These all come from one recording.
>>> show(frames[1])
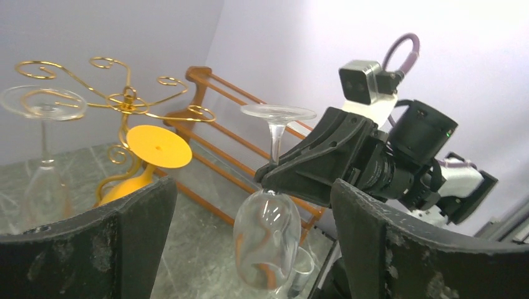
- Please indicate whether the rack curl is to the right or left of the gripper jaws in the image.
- left
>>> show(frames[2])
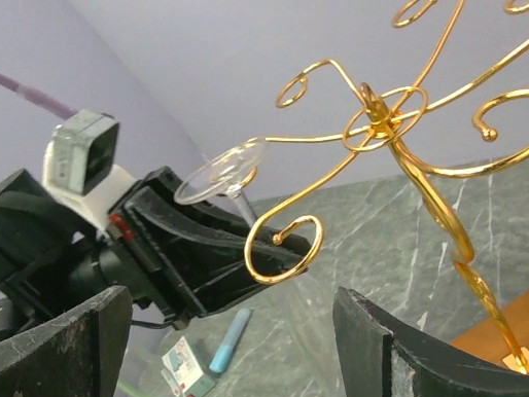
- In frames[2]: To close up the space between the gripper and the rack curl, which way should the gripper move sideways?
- right
